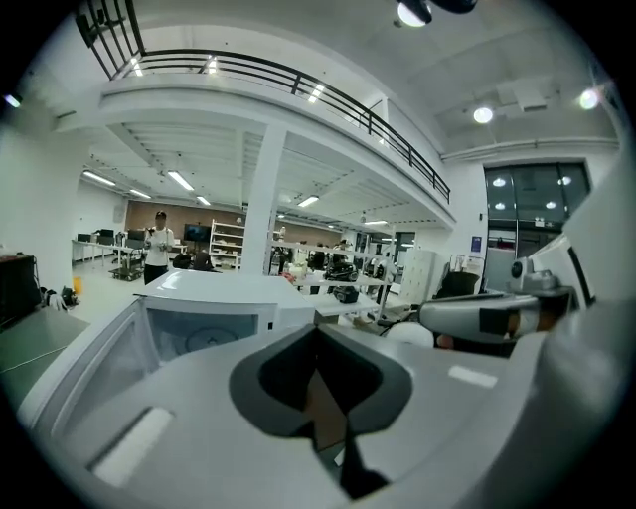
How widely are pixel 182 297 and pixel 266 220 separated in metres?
1.131

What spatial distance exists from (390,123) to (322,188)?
206.1cm

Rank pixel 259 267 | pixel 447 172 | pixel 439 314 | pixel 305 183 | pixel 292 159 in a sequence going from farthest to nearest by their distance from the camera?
pixel 447 172, pixel 305 183, pixel 292 159, pixel 259 267, pixel 439 314

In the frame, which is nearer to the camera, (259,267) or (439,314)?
(439,314)

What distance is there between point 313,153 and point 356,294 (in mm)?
2068

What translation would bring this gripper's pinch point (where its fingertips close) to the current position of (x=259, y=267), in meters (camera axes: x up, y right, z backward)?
(-0.067, -0.523, -1.215)

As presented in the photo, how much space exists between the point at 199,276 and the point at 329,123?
74.12 inches

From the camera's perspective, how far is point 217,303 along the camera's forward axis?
0.287 metres

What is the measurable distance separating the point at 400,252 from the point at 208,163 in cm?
639.7

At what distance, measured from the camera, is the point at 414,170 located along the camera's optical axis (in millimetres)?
2128

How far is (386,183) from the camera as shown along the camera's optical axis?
6.846 feet

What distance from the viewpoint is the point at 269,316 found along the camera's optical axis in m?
0.345

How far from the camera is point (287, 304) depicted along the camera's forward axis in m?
0.354

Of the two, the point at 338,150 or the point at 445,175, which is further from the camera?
the point at 445,175

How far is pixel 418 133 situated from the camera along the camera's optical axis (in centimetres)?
285.1

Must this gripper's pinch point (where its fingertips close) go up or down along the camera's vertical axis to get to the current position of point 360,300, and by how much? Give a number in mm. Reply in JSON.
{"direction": "down", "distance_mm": 705}

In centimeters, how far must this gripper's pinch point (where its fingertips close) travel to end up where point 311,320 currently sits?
28.2

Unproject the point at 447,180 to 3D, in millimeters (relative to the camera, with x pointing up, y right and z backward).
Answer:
(2450, 4324, -3701)

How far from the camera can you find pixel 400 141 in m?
2.397

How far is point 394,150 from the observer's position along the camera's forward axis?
228.8 cm

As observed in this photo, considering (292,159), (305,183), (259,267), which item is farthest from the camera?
(305,183)

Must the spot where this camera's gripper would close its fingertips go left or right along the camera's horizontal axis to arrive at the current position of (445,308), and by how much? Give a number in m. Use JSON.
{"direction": "right", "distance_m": 0.101}

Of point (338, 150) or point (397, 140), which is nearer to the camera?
point (338, 150)

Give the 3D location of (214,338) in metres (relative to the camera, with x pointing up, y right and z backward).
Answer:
(-0.277, -0.336, -0.402)

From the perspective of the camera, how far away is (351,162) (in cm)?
171.5

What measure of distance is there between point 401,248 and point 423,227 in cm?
116.0

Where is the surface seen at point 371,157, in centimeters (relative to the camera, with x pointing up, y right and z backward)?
(131.1, 74.1, -175.0)
